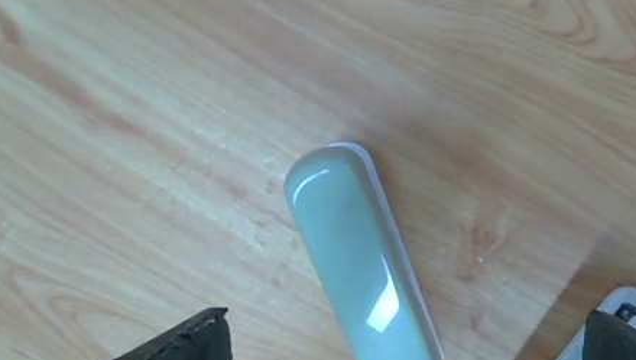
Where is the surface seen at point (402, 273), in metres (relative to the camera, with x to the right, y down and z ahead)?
(0.030, 0.033, 0.218)

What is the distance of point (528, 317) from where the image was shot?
25.1cm

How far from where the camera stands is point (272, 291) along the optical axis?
0.27 m

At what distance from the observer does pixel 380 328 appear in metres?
0.22

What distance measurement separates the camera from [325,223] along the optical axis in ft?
0.70

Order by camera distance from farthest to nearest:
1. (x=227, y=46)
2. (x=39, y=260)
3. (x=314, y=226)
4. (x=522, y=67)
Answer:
(x=39, y=260), (x=227, y=46), (x=522, y=67), (x=314, y=226)

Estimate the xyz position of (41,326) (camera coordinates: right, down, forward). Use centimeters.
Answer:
(-12.1, 6.5, 29.0)

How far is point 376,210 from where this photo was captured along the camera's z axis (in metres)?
0.22

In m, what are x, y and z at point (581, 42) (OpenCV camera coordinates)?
(0.104, -0.054, 0.240)

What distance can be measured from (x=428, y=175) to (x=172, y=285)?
120 mm

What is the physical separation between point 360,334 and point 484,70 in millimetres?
115

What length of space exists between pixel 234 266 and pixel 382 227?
8.3 cm

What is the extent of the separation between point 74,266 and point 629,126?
0.24 m

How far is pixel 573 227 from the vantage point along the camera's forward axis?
0.805ft

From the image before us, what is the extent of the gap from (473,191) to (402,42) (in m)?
0.07

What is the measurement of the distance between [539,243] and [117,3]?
19.6 cm

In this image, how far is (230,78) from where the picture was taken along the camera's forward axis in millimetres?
266

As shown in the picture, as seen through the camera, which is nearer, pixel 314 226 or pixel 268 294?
pixel 314 226

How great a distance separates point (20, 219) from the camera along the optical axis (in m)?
0.29

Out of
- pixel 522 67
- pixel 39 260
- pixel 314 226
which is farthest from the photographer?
pixel 39 260

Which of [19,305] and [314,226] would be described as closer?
[314,226]

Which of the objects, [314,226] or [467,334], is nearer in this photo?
[314,226]

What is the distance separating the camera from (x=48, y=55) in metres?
0.28
